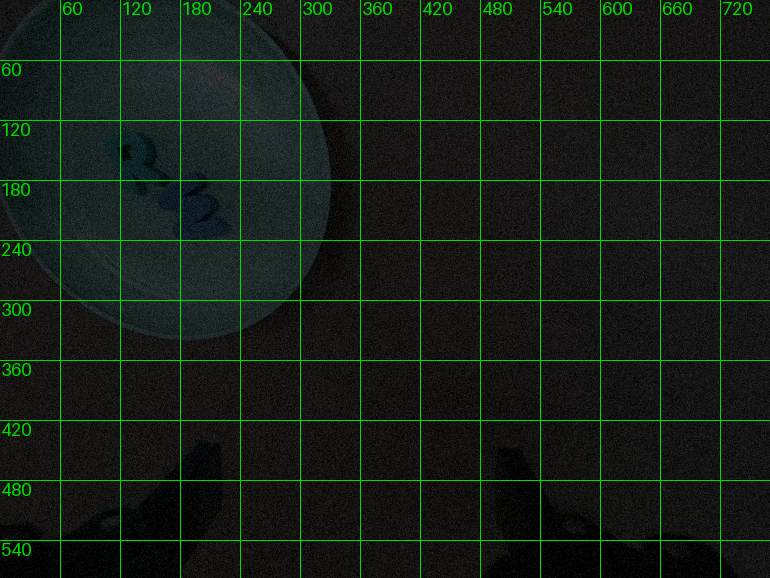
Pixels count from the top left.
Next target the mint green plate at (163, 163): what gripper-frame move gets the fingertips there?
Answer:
About 12.7 cm to the left, 13.1 cm up and 12.8 cm forward.
